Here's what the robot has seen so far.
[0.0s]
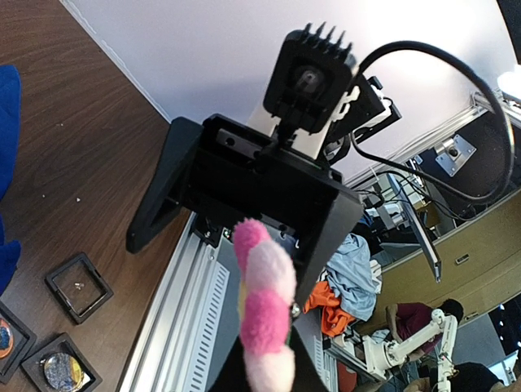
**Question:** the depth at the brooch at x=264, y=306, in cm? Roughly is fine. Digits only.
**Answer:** 6

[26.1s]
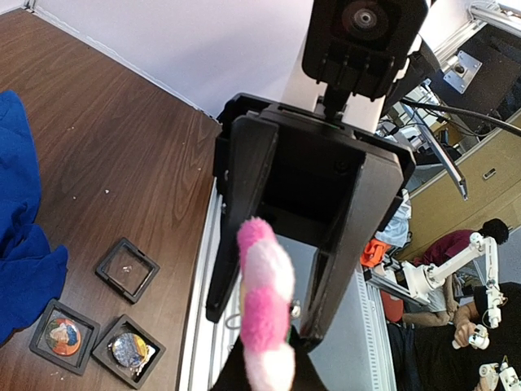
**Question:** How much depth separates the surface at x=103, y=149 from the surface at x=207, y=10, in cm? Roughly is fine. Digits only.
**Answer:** 12

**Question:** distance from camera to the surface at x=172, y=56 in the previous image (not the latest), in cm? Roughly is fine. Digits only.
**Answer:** 61

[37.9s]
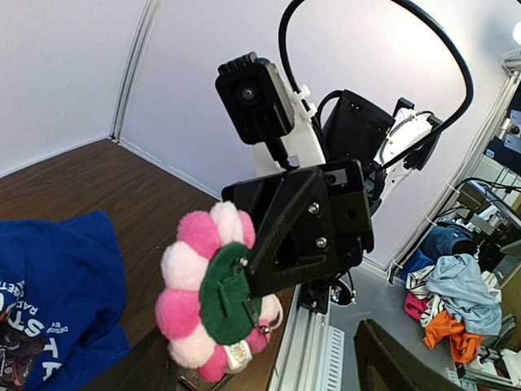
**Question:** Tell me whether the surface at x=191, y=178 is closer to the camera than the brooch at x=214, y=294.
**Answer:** no

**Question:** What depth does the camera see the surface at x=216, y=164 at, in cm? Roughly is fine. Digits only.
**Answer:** 81

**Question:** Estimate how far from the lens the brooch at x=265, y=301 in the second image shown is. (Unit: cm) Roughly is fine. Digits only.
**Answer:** 6

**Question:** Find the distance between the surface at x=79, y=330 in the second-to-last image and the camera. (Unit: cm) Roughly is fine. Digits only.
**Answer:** 25

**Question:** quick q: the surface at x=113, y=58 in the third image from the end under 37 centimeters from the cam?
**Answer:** no

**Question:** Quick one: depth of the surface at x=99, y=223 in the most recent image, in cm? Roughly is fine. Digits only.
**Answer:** 48

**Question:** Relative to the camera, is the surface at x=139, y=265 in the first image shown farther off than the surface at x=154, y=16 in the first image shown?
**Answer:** no

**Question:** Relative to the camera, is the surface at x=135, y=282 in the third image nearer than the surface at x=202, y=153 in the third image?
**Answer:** yes

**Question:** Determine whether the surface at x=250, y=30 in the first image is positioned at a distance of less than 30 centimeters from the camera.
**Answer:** no

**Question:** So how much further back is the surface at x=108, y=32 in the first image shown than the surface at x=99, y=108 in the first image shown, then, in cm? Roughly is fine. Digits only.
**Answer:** 11

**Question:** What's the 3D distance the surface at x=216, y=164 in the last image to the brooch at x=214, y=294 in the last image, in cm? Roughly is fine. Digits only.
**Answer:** 74

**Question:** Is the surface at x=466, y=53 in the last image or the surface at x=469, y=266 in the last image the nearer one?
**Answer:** surface at x=466, y=53 in the last image

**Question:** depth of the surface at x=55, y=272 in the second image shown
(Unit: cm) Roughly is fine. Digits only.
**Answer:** 25

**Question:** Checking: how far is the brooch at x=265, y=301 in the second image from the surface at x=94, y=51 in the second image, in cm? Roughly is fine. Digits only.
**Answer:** 75

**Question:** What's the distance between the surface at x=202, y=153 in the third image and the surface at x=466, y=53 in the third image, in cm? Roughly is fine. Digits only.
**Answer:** 81

